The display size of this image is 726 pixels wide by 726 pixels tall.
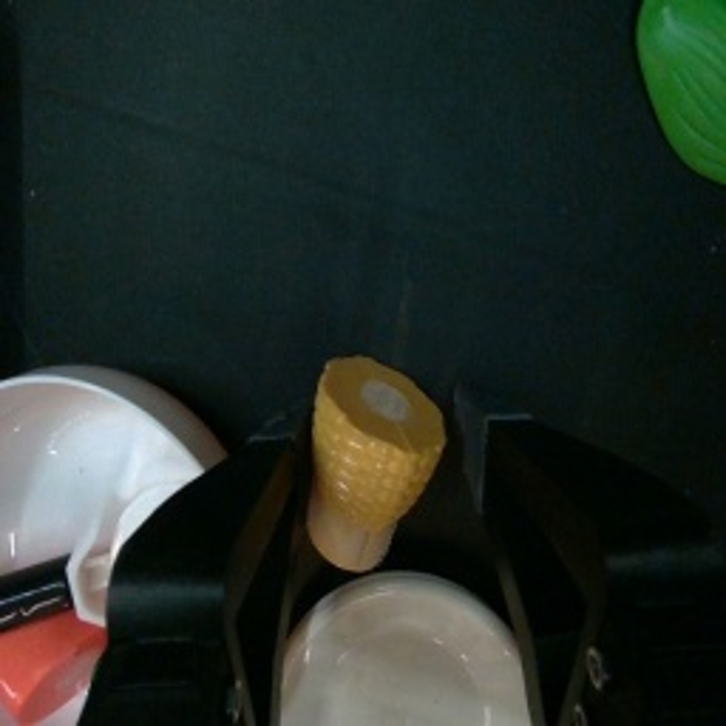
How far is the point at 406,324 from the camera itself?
142 millimetres

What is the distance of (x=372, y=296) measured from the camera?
0.142m

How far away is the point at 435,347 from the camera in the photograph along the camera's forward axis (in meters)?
0.142

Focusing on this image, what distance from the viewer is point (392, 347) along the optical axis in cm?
14.3

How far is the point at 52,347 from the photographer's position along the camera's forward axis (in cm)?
15.5

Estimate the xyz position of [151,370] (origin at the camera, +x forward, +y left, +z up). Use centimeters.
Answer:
(15.3, 7.3, -0.2)

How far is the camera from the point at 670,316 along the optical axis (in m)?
0.133

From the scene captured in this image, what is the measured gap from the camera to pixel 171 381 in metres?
0.153

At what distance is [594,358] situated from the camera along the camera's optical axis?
13.7cm

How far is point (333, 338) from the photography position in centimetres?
14.5
